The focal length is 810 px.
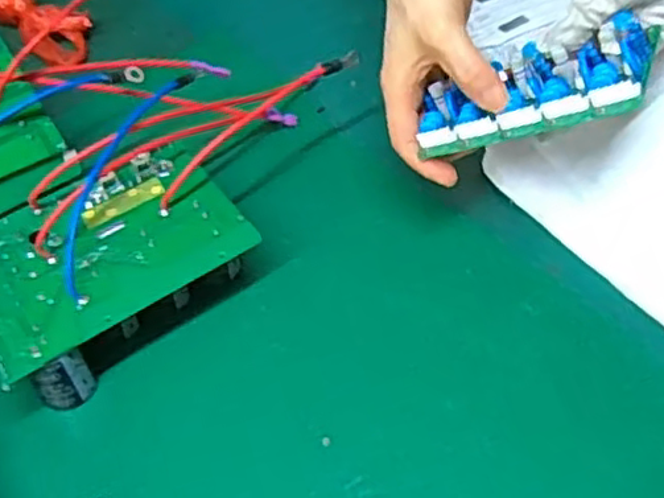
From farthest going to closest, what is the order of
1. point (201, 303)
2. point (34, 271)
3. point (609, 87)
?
point (201, 303) > point (34, 271) > point (609, 87)

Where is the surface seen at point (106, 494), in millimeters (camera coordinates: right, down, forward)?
(-118, 128, 423)

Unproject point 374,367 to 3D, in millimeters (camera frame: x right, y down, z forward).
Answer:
(24, 69, 475)

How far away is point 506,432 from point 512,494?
0.114ft

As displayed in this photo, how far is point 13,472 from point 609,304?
35.3 cm

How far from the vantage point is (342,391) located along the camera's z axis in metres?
0.46

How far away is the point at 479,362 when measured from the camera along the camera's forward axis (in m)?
0.47

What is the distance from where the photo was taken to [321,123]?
1.955 ft

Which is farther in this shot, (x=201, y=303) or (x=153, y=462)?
(x=201, y=303)

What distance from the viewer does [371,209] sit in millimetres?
542

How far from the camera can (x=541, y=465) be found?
435mm

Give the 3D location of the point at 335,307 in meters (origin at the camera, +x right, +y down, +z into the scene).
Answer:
(0.002, 0.035, 0.498)

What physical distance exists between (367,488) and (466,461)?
55 millimetres

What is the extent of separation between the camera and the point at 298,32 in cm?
67.9

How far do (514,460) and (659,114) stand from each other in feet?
0.80

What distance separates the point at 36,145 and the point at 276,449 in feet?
0.85

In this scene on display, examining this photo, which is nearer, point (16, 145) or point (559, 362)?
point (559, 362)

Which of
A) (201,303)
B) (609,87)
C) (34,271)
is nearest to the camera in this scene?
(609,87)

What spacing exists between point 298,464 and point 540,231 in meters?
0.22

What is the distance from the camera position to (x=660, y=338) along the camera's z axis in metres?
0.48

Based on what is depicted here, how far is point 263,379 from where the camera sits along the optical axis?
1.532 feet

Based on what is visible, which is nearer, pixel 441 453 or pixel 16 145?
pixel 441 453

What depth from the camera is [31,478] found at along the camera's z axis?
0.43 metres
